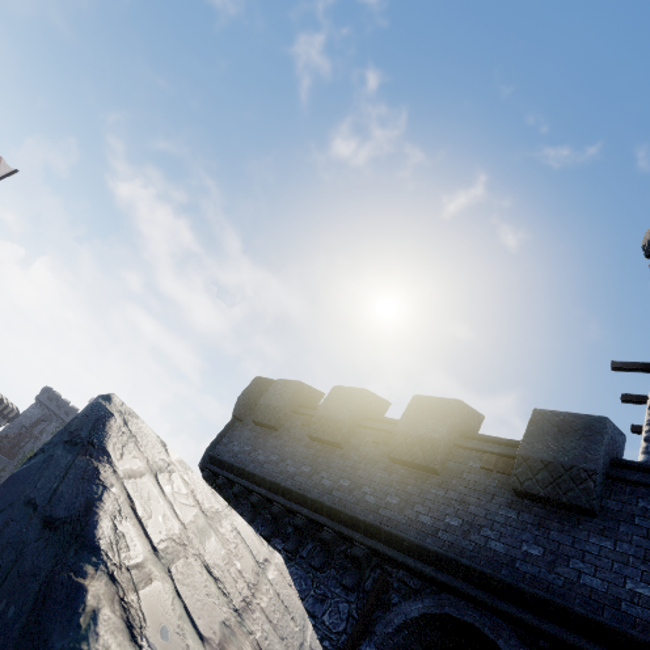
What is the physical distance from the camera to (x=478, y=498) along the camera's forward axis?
8.66 metres

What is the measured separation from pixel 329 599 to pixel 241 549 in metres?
8.84

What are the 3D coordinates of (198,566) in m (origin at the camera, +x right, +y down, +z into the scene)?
(-0.40, 0.75, 1.32)

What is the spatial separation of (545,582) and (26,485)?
811 centimetres

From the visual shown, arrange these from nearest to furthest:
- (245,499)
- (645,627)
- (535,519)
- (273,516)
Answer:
(645,627) < (535,519) < (273,516) < (245,499)

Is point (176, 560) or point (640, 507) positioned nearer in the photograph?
point (176, 560)

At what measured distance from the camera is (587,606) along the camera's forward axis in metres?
6.53

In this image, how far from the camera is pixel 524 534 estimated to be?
25.4 feet

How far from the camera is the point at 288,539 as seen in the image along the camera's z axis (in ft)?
35.8

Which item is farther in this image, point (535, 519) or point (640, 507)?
point (535, 519)

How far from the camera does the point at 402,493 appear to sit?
9.66 meters

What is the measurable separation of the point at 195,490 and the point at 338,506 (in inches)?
363

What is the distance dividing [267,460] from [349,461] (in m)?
3.02

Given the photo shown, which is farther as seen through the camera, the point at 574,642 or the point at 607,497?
the point at 607,497

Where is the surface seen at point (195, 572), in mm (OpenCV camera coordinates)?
(-391, 742, 1282)

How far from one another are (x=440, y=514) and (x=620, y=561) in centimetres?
303

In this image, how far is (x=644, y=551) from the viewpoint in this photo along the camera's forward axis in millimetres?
6687

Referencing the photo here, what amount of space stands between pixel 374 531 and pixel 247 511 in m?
4.71

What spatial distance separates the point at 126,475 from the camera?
131 centimetres

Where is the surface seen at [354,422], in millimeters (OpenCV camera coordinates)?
(812, 2758, 12019)

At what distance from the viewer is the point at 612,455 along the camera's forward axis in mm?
8055

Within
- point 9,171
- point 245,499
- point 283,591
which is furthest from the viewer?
point 9,171

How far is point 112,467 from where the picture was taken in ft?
4.14
